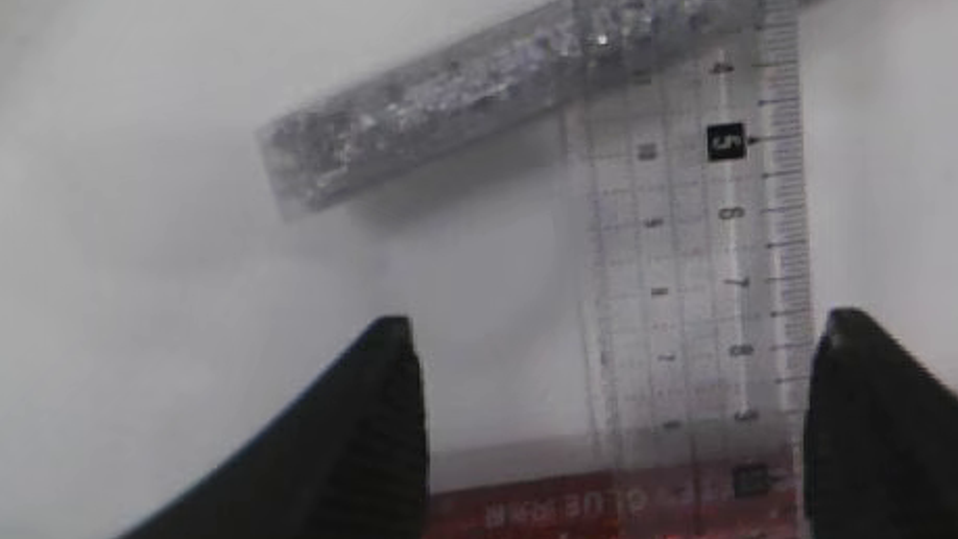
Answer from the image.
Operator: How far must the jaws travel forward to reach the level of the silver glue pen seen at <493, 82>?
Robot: 24 millimeters
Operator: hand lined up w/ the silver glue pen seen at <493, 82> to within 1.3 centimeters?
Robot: nope
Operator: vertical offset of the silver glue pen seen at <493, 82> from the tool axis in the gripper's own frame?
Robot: 24 millimeters up
